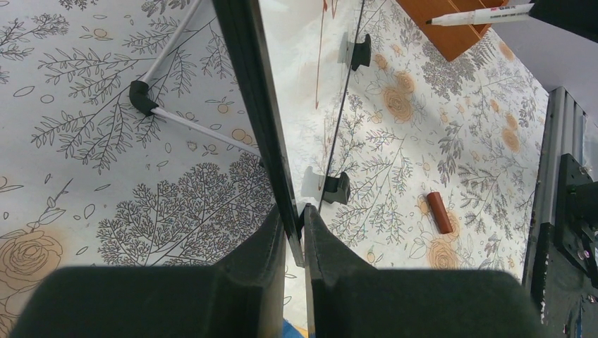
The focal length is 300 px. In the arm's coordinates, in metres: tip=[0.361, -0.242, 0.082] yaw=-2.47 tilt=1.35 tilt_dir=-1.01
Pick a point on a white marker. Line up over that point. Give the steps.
White marker: at (507, 13)
Spot straight below the gripper: (249, 241)
Gap right in the picture: about 0.132 m
Gap up in the picture: about 0.147 m
Picture right, in the arm's axes = (cos(yaw), sin(yaw)) = (cos(-2.47), sin(-2.47)) = (-0.783, -0.622)
Picture up, in the arm's axes = (-sin(yaw), cos(yaw)) = (0.622, -0.783)
Move = gap right * picture right + gap up * picture up = 0.132 * (-0.783, -0.622) + 0.147 * (0.622, -0.783) = (-0.012, -0.197) m
Target = tip + move = (0.361, -0.242) + (-0.012, -0.197) = (0.349, -0.439) m
Distance to move = sqrt((-0.012)^2 + (-0.197)^2) = 0.197 m
Lined up already (within 0.02 m)? 0.197 >= 0.02, so no
